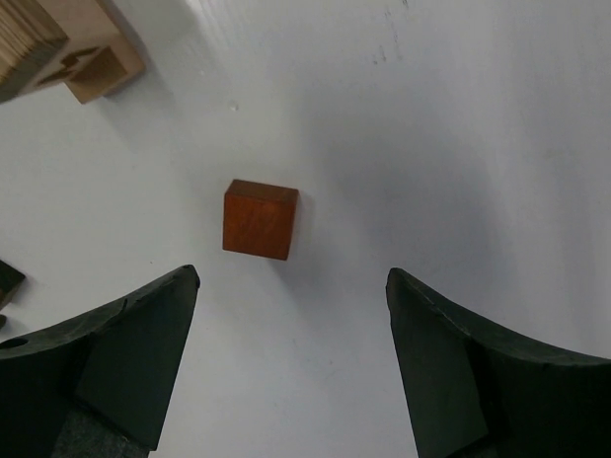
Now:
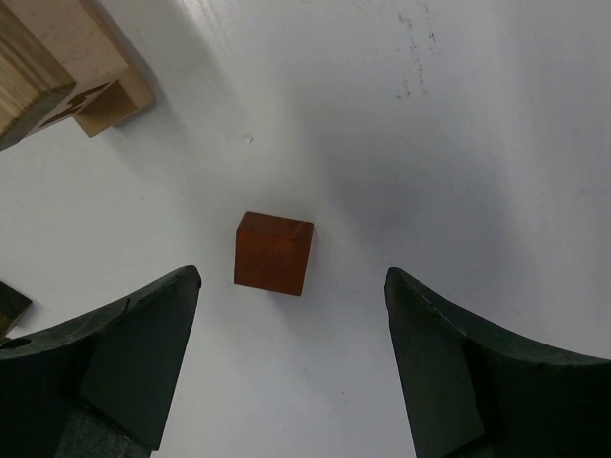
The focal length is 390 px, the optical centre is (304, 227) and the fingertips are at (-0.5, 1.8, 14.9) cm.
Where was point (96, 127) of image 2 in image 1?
[88, 93]
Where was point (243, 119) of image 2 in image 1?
[229, 87]
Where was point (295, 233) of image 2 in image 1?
[280, 198]
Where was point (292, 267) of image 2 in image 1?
[278, 231]
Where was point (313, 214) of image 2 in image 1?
[297, 181]
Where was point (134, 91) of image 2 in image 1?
[124, 57]
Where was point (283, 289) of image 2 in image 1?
[270, 254]
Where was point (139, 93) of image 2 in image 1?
[129, 59]
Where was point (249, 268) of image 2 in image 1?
[236, 233]
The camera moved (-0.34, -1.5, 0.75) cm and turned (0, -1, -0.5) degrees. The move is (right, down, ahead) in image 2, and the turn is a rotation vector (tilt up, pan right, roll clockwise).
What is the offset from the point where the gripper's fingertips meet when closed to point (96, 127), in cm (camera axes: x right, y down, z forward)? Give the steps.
Same point in image 1: (88, 93)
Lens distortion: small
Corrected for the turn = (88, 93) rotated by (0, 1, 0.5) degrees = (98, 92)
Shift in y = 92 - 127 = -35 px
Pixels from centre = 92 - 227 = -135 px
Depth = (focal length · move down - pixels from centre · move ahead) / shift = (390 · (-1.5) - (-135) · 0.75) / (-35) = (-585 - (-101.25)) / (-35) = -483.75 / (-35) = 13.8 cm
Right of the camera = (x - centre x) · depth / focal length = (96 - 304) · 13.8 / 390 = -7.4 cm
Down from the camera = (y - centre y) · depth / focal length = (127 - 227) · 13.8 / 390 = -3.5 cm
From the fingertips = (right, down, depth) - fingertips = (-7.4, -3.5, 13.8) - (-0.5, 1.8, 14.9) = (-6.9, -5.3, -1.1) cm
If I closed now, would that point be between the fingertips? no
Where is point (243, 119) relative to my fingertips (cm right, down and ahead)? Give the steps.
Same point in image 1: (229, 87)
Lens distortion: small
Corrected for the turn = (229, 87) rotated by (0, 1, 0.5) degrees = (237, 87)
Shift in y = 87 - 119 = -32 px
Pixels from centre = 87 - 227 = -140 px
Depth = (focal length · move down - pixels from centre · move ahead) / shift = (390 · (-1.5) - (-140) · 0.75) / (-32) = (-585 - (-105)) / (-32) = -480 / (-32) = 15.0 cm
Right of the camera = (x - centre x) · depth / focal length = (243 - 304) · 15.0 / 390 = -2.3 cm
Down from the camera = (y - centre y) · depth / focal length = (119 - 227) · 15.0 / 390 = -4.2 cm
From the fingertips = (right, down, depth) - fingertips = (-2.3, -4.2, 15.0) - (-0.5, 1.8, 14.9) = (-1.8, -6.0, 0.1) cm
If I closed now, would that point be between the fingertips? no
